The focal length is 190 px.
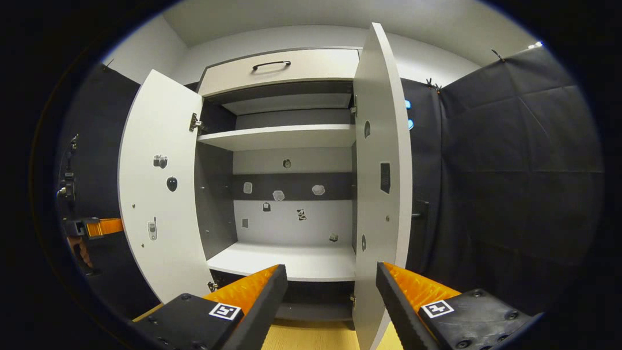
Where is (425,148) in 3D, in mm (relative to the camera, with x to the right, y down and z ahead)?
(692, -192, 963)

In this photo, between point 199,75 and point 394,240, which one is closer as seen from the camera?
point 394,240

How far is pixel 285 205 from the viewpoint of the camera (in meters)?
0.769

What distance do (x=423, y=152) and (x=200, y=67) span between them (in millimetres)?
1933

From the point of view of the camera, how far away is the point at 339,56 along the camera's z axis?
0.461m

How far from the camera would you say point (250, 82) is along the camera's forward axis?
464mm

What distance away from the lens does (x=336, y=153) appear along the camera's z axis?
2.518 ft

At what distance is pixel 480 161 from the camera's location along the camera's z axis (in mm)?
641

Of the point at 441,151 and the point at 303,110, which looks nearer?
the point at 303,110

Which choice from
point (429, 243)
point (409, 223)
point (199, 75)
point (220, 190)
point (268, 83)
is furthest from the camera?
point (199, 75)

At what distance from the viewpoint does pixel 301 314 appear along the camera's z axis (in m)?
0.474

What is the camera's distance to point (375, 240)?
10.37 inches

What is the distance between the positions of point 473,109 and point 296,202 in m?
1.115

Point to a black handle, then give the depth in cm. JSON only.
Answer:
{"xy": [272, 64], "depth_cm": 46.6}

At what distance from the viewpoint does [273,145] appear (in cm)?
66.9

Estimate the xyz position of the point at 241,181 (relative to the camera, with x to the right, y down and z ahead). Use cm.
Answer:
(-31.2, 3.0, 78.0)

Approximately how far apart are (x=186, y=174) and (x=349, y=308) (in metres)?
0.715

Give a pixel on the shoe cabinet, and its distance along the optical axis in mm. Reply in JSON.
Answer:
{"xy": [283, 139], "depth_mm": 581}

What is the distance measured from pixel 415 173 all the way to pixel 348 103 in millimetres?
630
